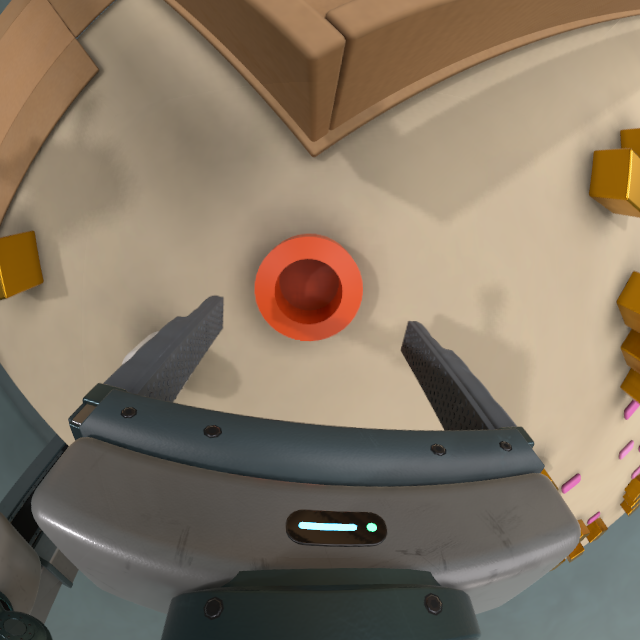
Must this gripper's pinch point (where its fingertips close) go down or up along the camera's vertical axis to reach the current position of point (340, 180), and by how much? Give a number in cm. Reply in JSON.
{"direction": "up", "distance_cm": 13.1}

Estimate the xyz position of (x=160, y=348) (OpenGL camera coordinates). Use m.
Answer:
(-0.069, -0.012, -0.119)

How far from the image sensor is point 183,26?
0.612ft

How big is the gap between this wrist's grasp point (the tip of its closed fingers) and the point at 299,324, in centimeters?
6.0

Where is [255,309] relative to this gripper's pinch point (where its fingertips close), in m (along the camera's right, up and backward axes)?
(-0.062, 0.014, -0.092)

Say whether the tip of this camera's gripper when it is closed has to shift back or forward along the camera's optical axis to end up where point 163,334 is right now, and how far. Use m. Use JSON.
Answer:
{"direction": "back", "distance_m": 0.075}

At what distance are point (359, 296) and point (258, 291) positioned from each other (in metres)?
0.088

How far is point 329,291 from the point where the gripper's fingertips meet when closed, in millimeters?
93

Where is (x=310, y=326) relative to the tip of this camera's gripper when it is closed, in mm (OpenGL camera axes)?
(-5, -3, -59)

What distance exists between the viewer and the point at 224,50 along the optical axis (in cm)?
19.3

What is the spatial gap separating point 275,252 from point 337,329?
0.087 m

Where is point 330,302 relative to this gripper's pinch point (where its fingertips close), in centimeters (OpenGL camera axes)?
(1.4, 2.0, -8.9)

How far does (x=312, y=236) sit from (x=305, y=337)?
90 mm

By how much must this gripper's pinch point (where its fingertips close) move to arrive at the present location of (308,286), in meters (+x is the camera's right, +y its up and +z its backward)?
(-0.008, 0.036, -0.085)

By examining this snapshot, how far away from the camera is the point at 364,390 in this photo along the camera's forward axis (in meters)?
0.336

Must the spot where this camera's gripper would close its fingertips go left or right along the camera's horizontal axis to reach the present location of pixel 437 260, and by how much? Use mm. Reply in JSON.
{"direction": "right", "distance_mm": 121}

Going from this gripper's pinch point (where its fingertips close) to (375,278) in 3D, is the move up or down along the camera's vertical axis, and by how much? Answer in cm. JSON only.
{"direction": "up", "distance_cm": 4.4}

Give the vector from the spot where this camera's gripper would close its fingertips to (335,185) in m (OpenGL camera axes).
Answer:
(0.017, 0.126, -0.051)

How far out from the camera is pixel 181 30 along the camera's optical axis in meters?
0.189

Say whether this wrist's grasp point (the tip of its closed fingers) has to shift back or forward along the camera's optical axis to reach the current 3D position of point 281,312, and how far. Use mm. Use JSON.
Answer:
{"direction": "forward", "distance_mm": 53}
